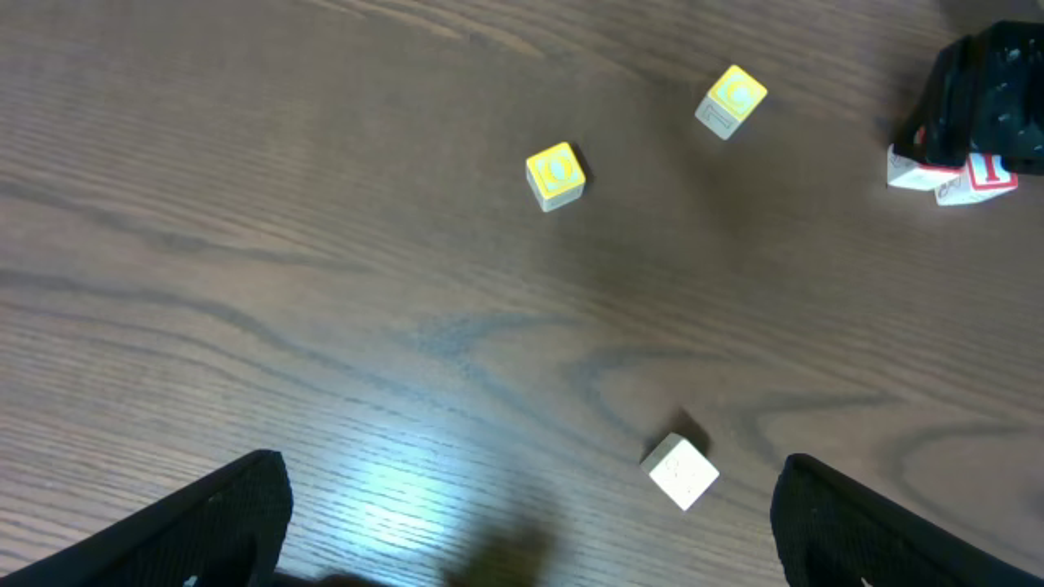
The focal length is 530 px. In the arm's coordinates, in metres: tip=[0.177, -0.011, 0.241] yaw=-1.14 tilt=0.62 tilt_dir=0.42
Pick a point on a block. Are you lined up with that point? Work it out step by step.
Block: pixel (676, 465)
Going straight down, the gripper lands at: (520, 409)
Error right in the picture ≈ 0.092 m
Error up in the picture ≈ -0.029 m
Picture right, in the arm's axes = (cos(yaw), sin(yaw)) = (cos(-1.14), sin(-1.14)) = (0.418, -0.909)
Picture up, in the arm's axes = (-sin(yaw), cos(yaw)) = (0.909, 0.418)
Move = error right × picture right + error up × picture up = 0.092 × (0.418, -0.909) + (-0.029) × (0.909, 0.418) = (0.012, -0.096) m
Target = tip + move = (0.177, -0.011) + (0.012, -0.096) = (0.189, -0.107) m
Distance to move = √(0.012² + (-0.096)²) = 0.097 m
Lined up (within 0.02 m)? 0.097 ≥ 0.02, so no
